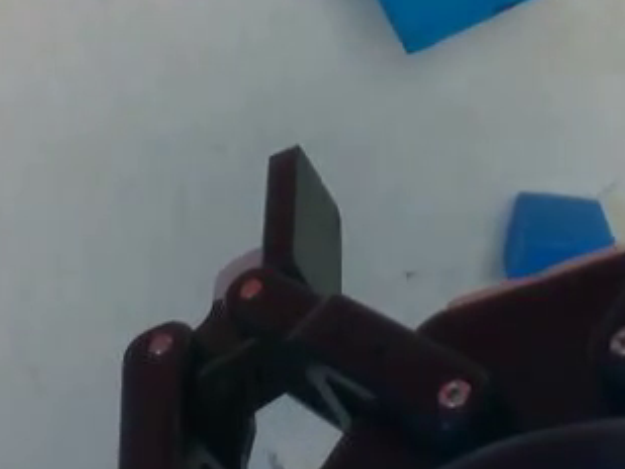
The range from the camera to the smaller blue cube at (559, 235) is 16.0 inches.
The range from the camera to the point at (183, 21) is 15.5 inches.
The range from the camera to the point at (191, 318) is 18.1 inches.
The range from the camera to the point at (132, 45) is 15.7 inches.
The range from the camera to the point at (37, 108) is 16.2 inches.
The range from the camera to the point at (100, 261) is 17.5 inches.
